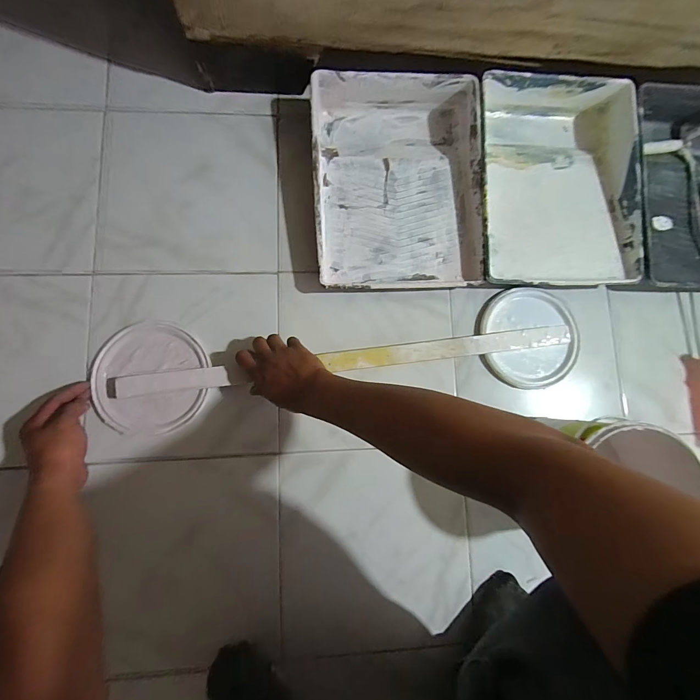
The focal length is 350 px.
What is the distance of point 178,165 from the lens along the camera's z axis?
2.026 feet

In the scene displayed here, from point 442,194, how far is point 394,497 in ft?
1.715

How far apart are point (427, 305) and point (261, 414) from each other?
0.333 m

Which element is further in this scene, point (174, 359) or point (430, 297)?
point (430, 297)

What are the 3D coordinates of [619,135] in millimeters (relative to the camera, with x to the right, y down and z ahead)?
(485, -386, 629)

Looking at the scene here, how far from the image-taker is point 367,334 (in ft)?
1.953

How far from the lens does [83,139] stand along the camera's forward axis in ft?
1.937

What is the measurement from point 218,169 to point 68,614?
2.086 ft

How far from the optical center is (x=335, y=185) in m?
0.601

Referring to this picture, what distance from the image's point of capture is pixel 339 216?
59.2cm

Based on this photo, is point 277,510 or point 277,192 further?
point 277,192

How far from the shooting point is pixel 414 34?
526 millimetres

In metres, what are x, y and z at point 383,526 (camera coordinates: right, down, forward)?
(0.053, 0.280, 0.556)

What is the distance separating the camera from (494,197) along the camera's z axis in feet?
2.017

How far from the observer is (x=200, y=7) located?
0.496 metres

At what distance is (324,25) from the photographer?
51.7 cm

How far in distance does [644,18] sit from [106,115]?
88.7 centimetres

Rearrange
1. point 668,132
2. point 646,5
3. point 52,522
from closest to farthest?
point 52,522
point 646,5
point 668,132

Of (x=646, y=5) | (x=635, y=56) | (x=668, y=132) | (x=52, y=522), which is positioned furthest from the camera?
(x=668, y=132)

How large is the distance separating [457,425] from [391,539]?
35.0 cm

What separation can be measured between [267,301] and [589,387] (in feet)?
2.008

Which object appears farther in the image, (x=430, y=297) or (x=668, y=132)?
(x=668, y=132)

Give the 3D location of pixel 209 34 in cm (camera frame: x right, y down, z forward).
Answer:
(-21.5, -48.2, 53.3)
